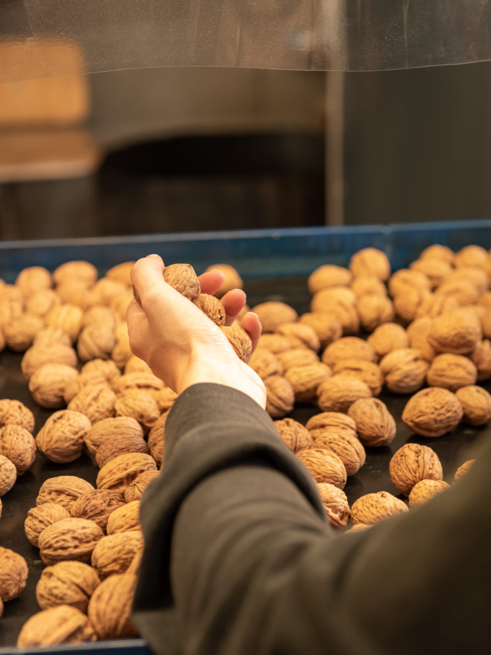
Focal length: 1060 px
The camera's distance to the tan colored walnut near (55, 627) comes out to 24 in.
